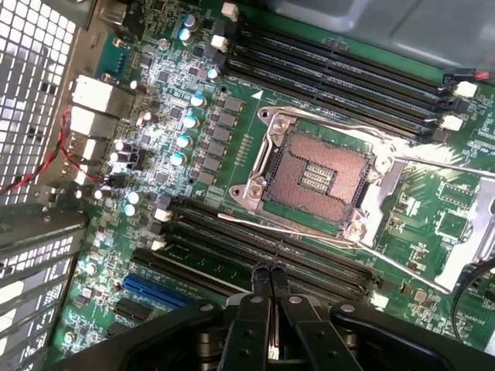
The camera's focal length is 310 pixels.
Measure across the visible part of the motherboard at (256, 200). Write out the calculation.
Real size ~ 21.7 cm
Opposite edges: (104, 178), (488, 236)
Size in the image = sqrt((488 - 104)**2 + (236 - 178)**2) = 388 px
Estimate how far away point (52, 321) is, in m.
0.227
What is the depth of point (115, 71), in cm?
20.7
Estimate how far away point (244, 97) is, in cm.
20.4
